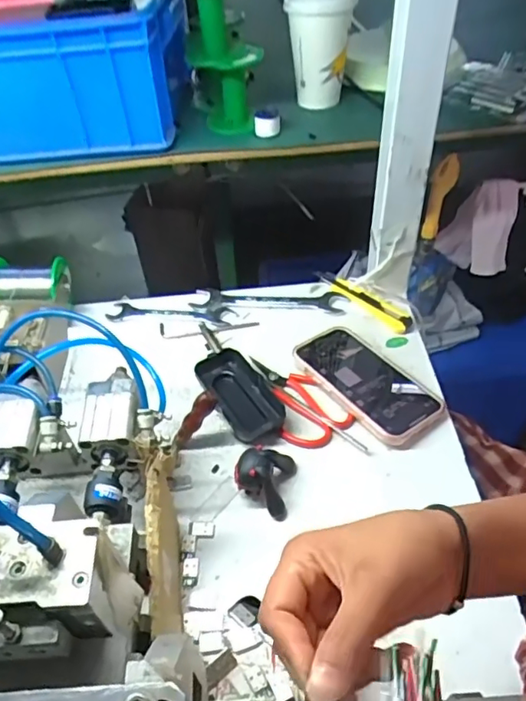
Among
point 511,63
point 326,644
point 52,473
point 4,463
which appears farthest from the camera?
point 511,63

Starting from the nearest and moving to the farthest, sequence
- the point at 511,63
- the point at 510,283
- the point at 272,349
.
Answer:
the point at 272,349 < the point at 511,63 < the point at 510,283

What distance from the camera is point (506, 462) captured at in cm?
60.9

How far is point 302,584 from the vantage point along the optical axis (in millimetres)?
255

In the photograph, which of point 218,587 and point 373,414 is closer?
point 218,587

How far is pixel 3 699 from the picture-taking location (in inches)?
7.27

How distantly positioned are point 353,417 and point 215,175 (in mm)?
337

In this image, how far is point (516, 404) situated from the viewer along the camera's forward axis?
44.20 inches

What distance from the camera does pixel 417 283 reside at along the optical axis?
3.236 ft

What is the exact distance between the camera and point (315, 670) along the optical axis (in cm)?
22.1

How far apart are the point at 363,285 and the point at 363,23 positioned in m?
0.429

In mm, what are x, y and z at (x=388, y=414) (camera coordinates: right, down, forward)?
(116, 60, 510)

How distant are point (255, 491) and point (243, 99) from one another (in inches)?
17.94

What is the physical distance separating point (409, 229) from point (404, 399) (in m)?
0.182

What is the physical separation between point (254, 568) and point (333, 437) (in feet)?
0.474

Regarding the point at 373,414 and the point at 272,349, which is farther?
the point at 272,349

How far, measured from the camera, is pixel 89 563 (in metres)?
0.243

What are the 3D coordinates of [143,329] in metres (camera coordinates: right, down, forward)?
(-0.139, -0.023, 0.639)

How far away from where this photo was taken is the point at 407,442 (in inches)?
19.71

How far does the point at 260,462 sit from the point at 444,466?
16.7cm

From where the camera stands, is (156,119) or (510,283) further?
(510,283)

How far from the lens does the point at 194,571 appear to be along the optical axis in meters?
0.426

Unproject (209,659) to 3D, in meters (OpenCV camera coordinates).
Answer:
(-0.038, 0.223, 0.377)
